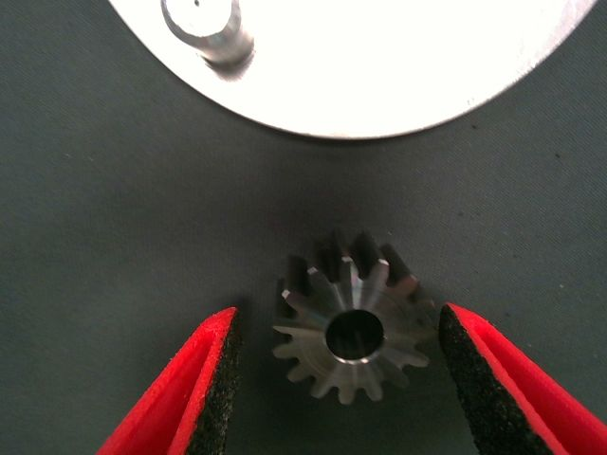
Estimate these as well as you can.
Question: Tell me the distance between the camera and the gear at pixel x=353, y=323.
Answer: 9.6 centimetres

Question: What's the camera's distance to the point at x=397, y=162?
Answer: 10.5 centimetres

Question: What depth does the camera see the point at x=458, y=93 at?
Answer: 9.4 centimetres

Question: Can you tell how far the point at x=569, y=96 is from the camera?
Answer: 10.1 centimetres

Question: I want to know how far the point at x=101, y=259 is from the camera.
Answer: 11.1 centimetres

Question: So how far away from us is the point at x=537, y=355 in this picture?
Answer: 12.4 centimetres

